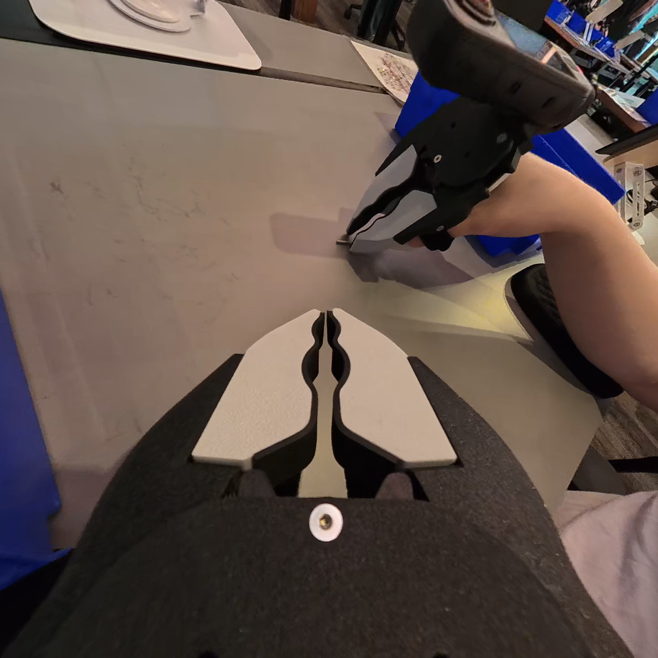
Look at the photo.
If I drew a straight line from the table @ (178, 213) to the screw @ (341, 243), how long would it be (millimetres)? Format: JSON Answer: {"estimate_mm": 146}
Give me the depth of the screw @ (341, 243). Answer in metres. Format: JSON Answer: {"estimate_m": 0.280}
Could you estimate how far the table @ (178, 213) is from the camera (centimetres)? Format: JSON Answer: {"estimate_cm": 22.5}
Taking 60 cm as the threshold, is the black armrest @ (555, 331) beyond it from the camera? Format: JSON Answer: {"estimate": false}
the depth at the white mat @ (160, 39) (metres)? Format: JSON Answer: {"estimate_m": 0.310}
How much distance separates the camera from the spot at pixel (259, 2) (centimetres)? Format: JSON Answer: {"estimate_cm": 218.0}
